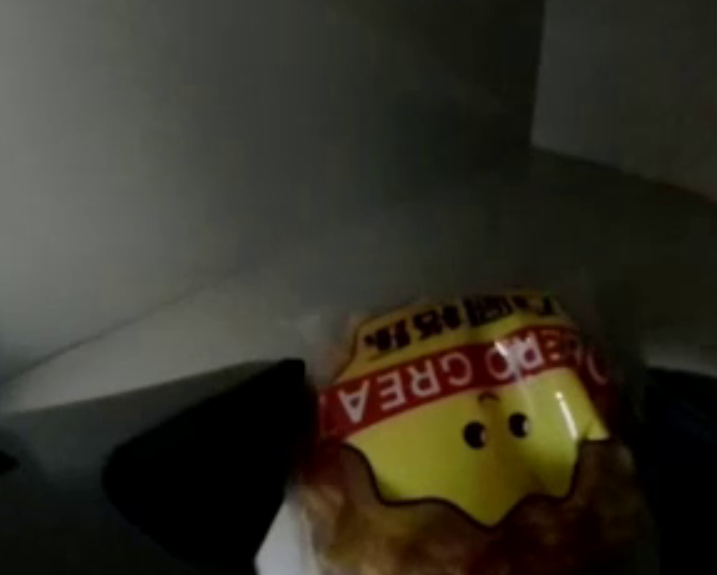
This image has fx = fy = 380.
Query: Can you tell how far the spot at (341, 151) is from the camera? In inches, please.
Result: around 7.3 in
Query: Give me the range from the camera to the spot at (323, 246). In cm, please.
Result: around 20.0 cm
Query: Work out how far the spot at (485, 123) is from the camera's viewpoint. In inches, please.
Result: around 9.2 in
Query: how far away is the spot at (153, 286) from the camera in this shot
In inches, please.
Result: around 6.6 in
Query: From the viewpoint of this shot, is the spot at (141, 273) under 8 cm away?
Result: nope
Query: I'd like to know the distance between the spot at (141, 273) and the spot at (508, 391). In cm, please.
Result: around 15.1 cm
